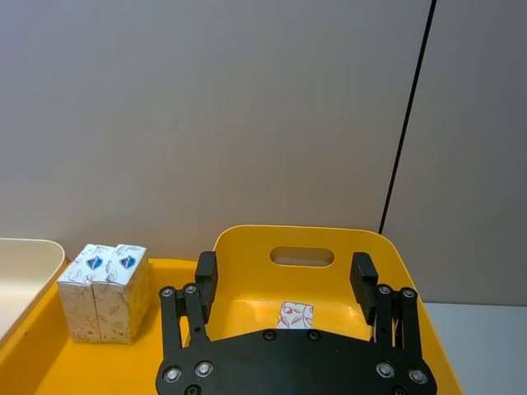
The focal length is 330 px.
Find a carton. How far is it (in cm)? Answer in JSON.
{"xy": [296, 313], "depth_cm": 34.4}
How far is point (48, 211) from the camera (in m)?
0.40
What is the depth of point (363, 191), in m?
0.36
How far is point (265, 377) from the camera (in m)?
0.11
